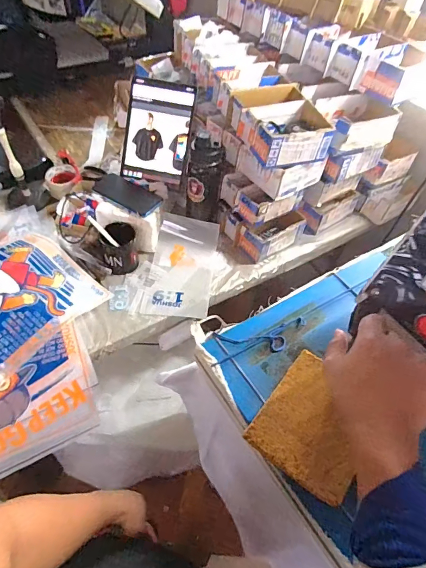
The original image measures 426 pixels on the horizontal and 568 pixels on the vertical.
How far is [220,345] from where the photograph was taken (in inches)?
23.51

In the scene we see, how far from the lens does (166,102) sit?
95.2 centimetres

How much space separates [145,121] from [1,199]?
47.3cm

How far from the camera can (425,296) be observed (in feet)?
1.26

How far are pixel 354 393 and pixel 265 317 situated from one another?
11.29 inches

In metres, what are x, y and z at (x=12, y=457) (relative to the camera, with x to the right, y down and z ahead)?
(-0.393, 0.340, 0.750)

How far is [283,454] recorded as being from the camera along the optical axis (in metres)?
0.48

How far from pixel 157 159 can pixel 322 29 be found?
519mm

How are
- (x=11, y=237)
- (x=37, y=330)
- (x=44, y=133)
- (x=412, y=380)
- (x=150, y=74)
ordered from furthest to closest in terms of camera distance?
(x=44, y=133)
(x=150, y=74)
(x=11, y=237)
(x=37, y=330)
(x=412, y=380)

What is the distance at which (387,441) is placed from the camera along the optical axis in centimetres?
33.3

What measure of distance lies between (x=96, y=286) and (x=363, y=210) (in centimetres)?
76.4

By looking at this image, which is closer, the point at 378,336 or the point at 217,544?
the point at 378,336

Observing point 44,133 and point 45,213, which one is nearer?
point 45,213

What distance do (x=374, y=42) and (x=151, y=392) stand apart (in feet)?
3.51

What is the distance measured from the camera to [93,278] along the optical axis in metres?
0.89

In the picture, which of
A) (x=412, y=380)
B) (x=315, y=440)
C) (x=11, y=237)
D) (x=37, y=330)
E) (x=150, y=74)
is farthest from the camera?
(x=150, y=74)

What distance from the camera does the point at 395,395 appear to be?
345mm

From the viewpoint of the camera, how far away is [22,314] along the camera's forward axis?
29.22 inches

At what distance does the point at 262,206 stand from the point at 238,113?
217 mm

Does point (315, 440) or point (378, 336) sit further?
point (315, 440)

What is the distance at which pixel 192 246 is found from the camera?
99.9cm

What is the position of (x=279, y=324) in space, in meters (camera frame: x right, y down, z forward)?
(0.108, 0.066, 0.624)

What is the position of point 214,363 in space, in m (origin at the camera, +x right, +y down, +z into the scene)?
(0.002, 0.119, 0.575)
